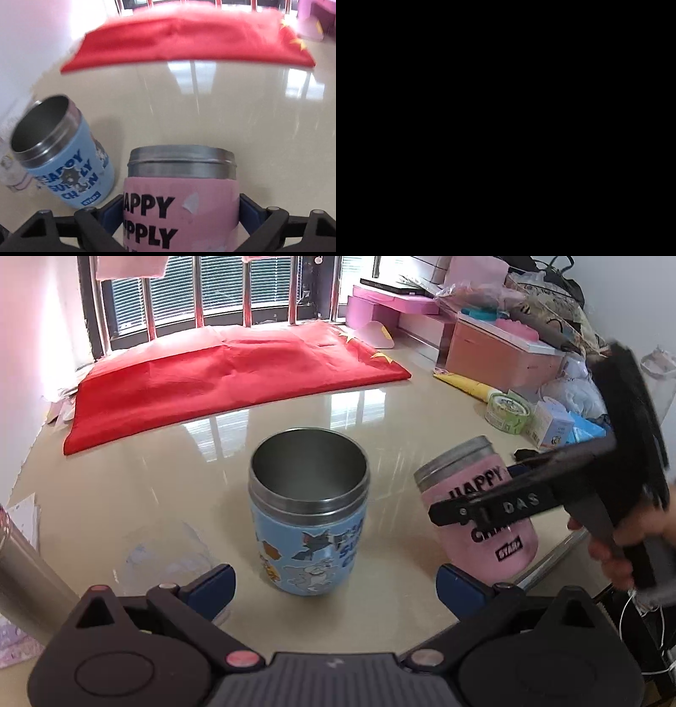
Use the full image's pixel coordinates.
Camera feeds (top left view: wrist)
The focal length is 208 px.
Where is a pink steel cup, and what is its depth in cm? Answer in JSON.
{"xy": [181, 198], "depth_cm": 9.7}
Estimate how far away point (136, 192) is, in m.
0.10
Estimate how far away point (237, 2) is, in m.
0.64
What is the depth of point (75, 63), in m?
0.49
